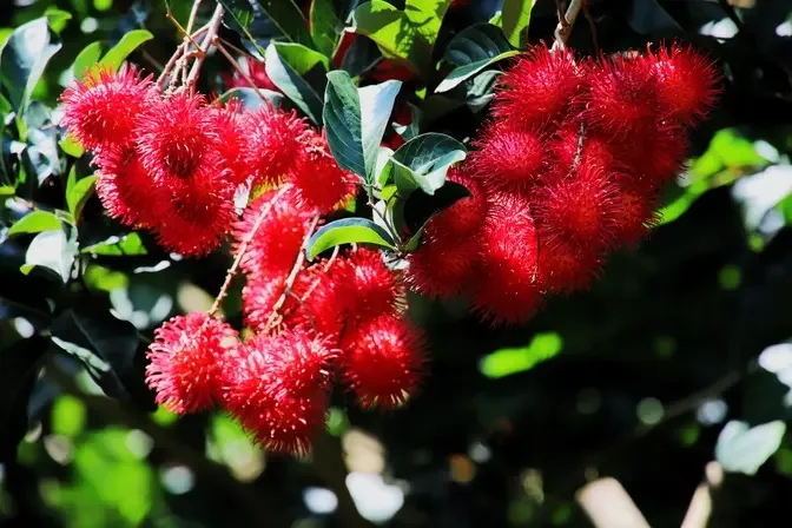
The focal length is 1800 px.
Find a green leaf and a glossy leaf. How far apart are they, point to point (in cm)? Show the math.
Green leaf: pixel (357, 120), depth ≈ 86.9 cm
Glossy leaf: pixel (348, 236), depth ≈ 84.1 cm
Gap in the image plane ≈ 5.6 cm
Depth gap = 86.9 − 84.1 = 2.8 cm
Straight-line distance = √(gap in the image plane² + depth gap²) = √(5.6² + 2.8²) = 6.3 cm
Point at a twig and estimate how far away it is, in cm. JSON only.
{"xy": [244, 250], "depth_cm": 93.2}
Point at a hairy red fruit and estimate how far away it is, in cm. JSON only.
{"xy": [507, 263], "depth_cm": 85.5}
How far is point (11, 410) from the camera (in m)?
1.095
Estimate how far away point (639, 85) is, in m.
0.850
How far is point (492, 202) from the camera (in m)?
0.862
